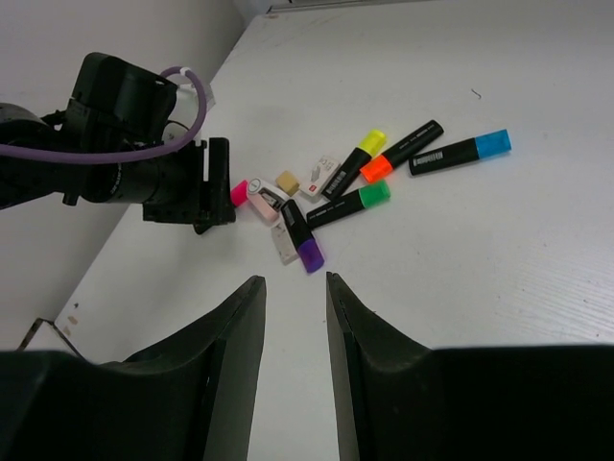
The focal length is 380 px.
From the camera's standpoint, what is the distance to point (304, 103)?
0.580 meters

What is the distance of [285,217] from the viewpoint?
485 mm

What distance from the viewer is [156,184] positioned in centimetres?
36.2

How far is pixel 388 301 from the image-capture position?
38.8cm

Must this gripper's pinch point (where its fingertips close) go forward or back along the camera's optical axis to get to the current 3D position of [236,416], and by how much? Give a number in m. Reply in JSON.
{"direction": "back", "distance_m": 0.059}

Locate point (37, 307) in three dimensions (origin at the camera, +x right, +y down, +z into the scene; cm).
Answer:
(-47.4, 13.0, 65.5)

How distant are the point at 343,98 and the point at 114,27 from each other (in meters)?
0.433

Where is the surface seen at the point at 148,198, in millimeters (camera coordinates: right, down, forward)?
(-154, -33, 362)

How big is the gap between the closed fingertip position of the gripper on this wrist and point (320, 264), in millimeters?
288

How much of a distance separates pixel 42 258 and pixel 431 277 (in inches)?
25.09

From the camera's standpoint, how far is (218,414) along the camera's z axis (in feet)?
0.243

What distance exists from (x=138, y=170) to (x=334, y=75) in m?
0.358

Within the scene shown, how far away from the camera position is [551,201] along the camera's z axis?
1.169 feet

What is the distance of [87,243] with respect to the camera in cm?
70.0

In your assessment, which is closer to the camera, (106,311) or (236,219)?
(236,219)

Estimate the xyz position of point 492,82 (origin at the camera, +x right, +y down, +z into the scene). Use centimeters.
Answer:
(21.6, -17.8, 44.2)

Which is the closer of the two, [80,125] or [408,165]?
[80,125]

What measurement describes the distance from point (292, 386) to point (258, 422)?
0.051 metres

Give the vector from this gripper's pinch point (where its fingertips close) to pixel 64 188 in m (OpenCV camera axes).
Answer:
(-0.185, -0.054, 0.143)

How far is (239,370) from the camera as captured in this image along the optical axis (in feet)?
0.309

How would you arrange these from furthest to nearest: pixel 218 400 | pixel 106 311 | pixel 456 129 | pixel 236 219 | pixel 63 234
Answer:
pixel 63 234 > pixel 106 311 > pixel 236 219 > pixel 456 129 > pixel 218 400

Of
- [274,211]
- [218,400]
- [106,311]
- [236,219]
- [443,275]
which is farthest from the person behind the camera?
[106,311]

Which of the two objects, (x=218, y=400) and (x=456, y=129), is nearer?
(x=218, y=400)

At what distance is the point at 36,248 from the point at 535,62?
77.9 cm

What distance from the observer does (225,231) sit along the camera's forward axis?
1.768ft

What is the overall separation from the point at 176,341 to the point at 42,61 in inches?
27.22

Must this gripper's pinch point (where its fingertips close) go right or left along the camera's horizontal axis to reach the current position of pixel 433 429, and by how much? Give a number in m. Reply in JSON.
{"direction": "right", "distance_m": 0.016}
